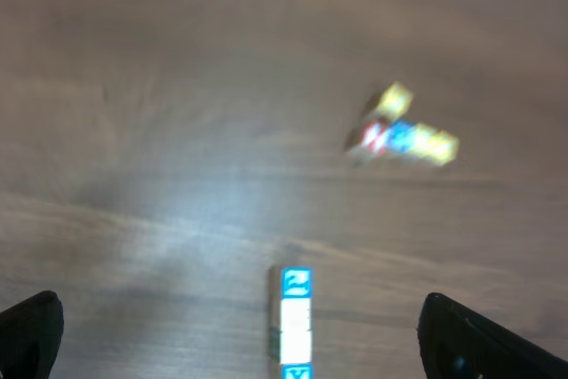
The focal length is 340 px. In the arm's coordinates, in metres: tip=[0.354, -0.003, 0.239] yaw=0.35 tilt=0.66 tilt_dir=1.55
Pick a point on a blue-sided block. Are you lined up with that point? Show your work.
Blue-sided block: pixel (296, 275)
Going straight down, the gripper lands at: (164, 261)
Error right in the image ≈ 0.126 m
Error up in the image ≈ -0.012 m
Image right, in the arm's axes = (cos(yaw), sin(yaw)) = (cos(0.35), sin(0.35)) = (0.939, 0.343)
Image up, in the arm's axes = (-sin(yaw), cos(yaw)) = (-0.343, 0.939)
Move = error right * image right + error up * image up = 0.126 * (0.939, 0.343) + (-0.012) * (-0.343, 0.939) = (0.122, 0.032) m
New position = tip + move = (0.354, -0.003) + (0.122, 0.032) = (0.476, 0.029) m
Distance to move = sqrt(0.122^2 + 0.032^2) = 0.126 m
Lined up (within 0.02 m)? 0.126 >= 0.02, so no
